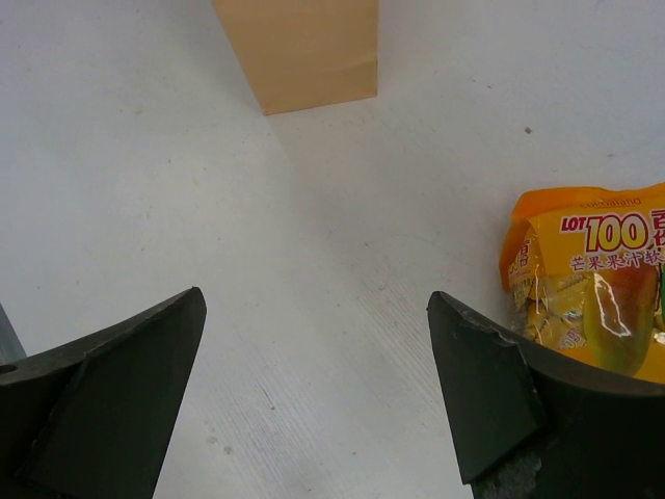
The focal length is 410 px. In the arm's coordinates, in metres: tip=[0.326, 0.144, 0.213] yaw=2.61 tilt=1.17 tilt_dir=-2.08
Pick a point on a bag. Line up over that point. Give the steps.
Bag: pixel (306, 52)
Going straight down, the gripper lands at: (340, 342)
Offset right in the picture: about -0.024 m
Offset up in the picture: about 0.218 m
Picture right, in the arm's axes = (cos(yaw), sin(yaw)) = (cos(2.61), sin(2.61)) = (-0.862, 0.507)
Picture up, in the arm's axes = (-sin(yaw), cos(yaw)) = (-0.507, -0.862)
Move = offset right * picture right + offset up * picture up = -0.024 * (-0.862, 0.507) + 0.218 * (-0.507, -0.862) = (-0.090, -0.200) m
Target = tip + move = (0.326, 0.144) + (-0.090, -0.200) = (0.236, -0.056) m
Distance to move = sqrt((-0.090)^2 + (-0.200)^2) = 0.219 m
Lined up before the move (within 0.02 m)? 0.219 >= 0.02, so no
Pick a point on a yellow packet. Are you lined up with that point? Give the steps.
Yellow packet: pixel (583, 255)
Going straight down, the gripper lands at: (340, 342)
Offset right in the picture: about 0.170 m
Offset up in the picture: about 0.054 m
Picture right, in the arm's axes = (cos(yaw), sin(yaw)) = (cos(2.61), sin(2.61)) = (-0.862, 0.507)
Picture up, in the arm's axes = (-sin(yaw), cos(yaw)) = (-0.507, -0.862)
Move = offset right * picture right + offset up * picture up = 0.170 * (-0.862, 0.507) + 0.054 * (-0.507, -0.862) = (-0.174, 0.040) m
Target = tip + move = (0.326, 0.144) + (-0.174, 0.040) = (0.152, 0.184) m
Distance to move = sqrt((-0.174)^2 + 0.040^2) = 0.179 m
Lined up (within 0.02 m)? 0.179 >= 0.02, so no
